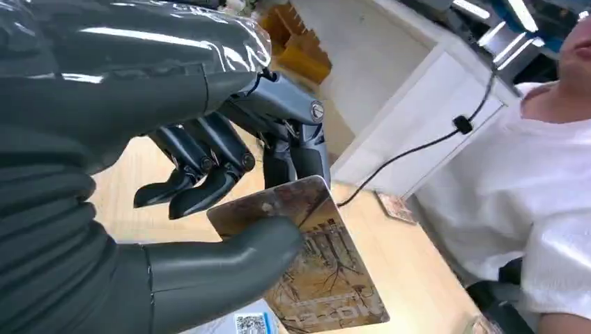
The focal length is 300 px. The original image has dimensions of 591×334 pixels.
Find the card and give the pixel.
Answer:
[320,271]

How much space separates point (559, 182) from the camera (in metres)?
0.53

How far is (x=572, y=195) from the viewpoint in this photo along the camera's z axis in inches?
20.14

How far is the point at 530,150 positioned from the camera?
1.868 ft

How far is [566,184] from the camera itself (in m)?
0.52

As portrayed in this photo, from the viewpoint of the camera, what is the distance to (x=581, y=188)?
505 millimetres

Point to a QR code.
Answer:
[251,323]
